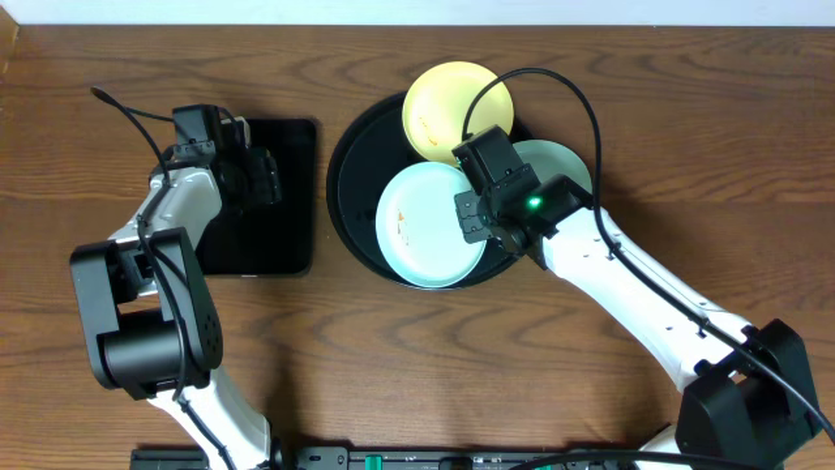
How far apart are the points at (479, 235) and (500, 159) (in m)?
0.155
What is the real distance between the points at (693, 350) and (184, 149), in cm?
60.5
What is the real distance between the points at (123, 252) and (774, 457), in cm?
54.4
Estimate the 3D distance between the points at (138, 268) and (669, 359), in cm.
44.7
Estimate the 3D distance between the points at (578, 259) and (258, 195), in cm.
50.8
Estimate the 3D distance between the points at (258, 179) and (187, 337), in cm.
40.9
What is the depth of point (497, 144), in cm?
61.0
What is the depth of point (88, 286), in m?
0.483
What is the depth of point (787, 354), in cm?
42.4
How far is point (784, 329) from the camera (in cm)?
43.0
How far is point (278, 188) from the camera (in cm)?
87.9
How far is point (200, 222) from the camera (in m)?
0.619
